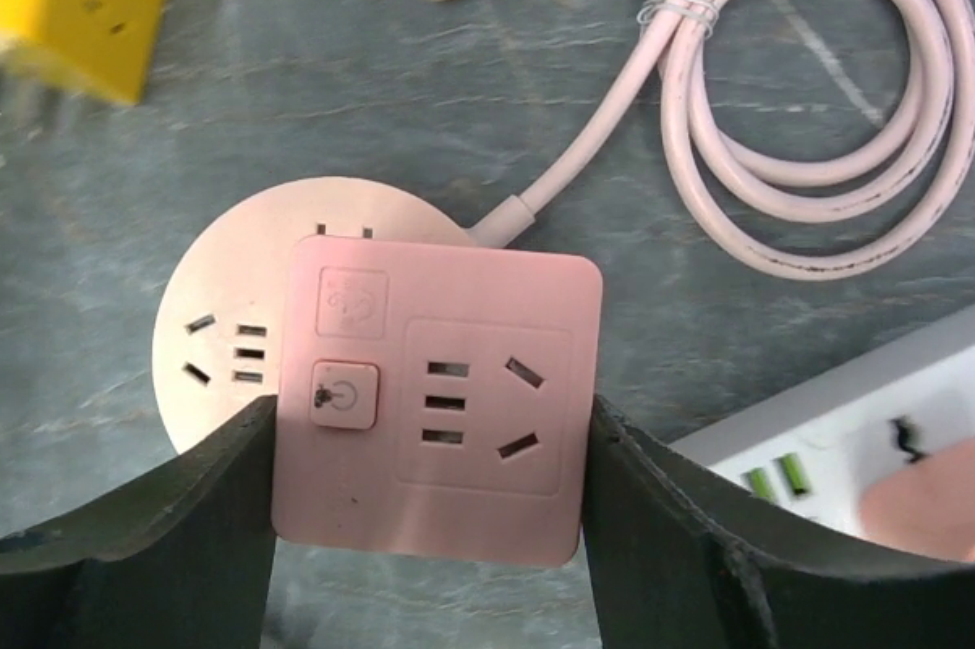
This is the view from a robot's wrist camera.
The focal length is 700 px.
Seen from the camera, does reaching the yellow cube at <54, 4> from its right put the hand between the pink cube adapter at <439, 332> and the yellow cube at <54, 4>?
yes
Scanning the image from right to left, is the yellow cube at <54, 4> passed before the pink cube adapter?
no
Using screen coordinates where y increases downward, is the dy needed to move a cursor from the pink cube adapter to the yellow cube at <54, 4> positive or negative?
negative
